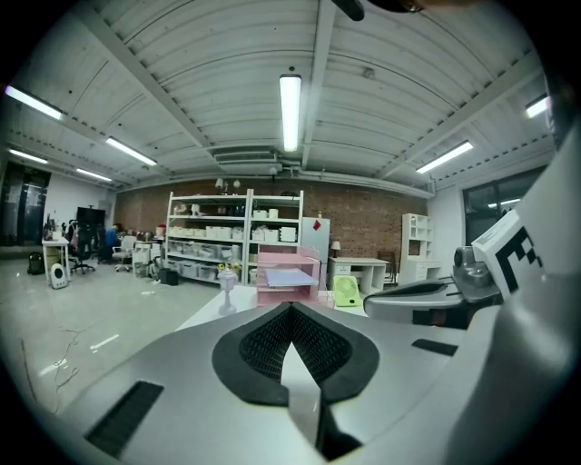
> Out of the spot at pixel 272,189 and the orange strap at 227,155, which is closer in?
no orange strap in this image
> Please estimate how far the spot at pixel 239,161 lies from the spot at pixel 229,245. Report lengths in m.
1.7
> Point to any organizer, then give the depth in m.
289,278, 0.5 m
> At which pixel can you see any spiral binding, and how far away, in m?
spiral binding not visible
